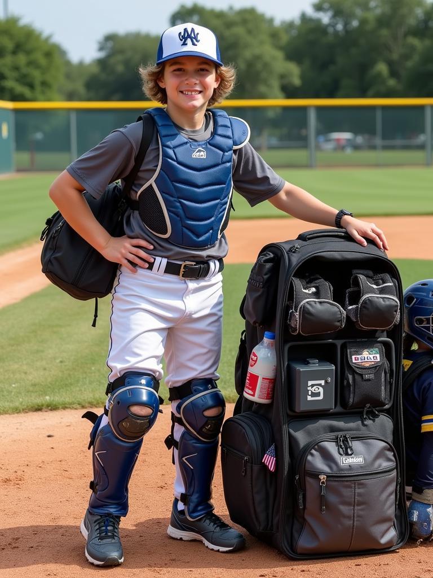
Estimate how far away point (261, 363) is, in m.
6.543
